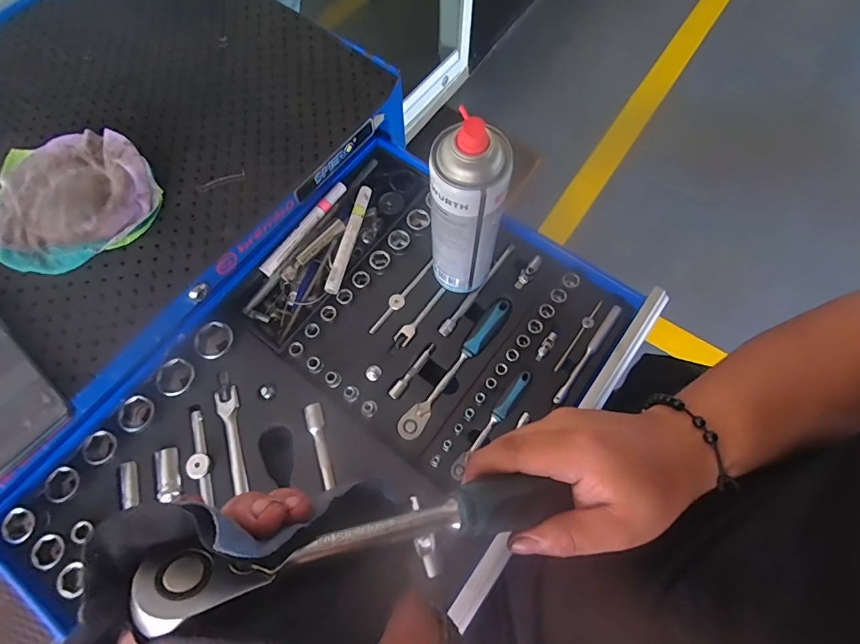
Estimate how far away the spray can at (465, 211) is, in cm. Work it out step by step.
Edges: (481, 118), (442, 286)
Real size across the line of sight ≈ 16.1 cm
Size in the image = √((481 − 442)² + (286 − 118)²) = 172 px
Focal length ≈ 450 px
Depth = focal length × real size / size in the image = 450 × 16.1 / 172 = 42.1 cm
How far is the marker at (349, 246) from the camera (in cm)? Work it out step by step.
Edges: (367, 186), (329, 294)
Real size across the line of sight ≈ 13.4 cm
Size in the image = √((367 − 329)² + (294 − 186)²) = 114 px
Depth = focal length × real size / size in the image = 450 × 13.4 / 114 = 52.9 cm
